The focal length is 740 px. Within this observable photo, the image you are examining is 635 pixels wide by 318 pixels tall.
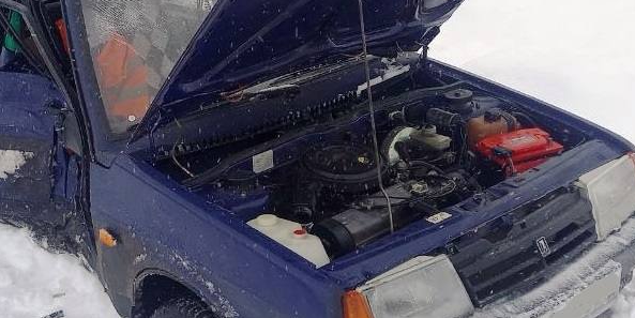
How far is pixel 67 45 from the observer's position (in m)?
2.73

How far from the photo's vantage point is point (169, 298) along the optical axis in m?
2.64

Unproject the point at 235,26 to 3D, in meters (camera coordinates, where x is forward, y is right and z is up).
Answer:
(2.45, -0.28, 0.44)

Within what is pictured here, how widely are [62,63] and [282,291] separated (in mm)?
1325

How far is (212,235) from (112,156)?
58 centimetres

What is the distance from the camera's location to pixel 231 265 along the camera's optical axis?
227 centimetres

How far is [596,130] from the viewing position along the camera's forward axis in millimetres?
3127

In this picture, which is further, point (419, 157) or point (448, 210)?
point (419, 157)

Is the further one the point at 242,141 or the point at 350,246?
the point at 242,141

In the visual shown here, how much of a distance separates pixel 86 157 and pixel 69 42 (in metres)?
0.44

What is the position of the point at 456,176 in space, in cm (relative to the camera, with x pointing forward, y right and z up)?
(284, 53, -6)

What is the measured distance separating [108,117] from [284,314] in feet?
3.37

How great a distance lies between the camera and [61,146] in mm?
2936

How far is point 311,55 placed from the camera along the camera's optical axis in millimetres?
2930

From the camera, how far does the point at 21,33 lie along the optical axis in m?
2.99

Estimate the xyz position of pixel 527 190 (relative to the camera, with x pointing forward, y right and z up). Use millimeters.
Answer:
(2634, 733, -108)

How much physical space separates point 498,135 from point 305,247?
44.1 inches

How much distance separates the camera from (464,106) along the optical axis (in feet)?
10.9

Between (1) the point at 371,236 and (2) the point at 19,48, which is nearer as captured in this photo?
(1) the point at 371,236

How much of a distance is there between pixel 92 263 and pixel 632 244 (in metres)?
2.08

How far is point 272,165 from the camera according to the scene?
2855mm
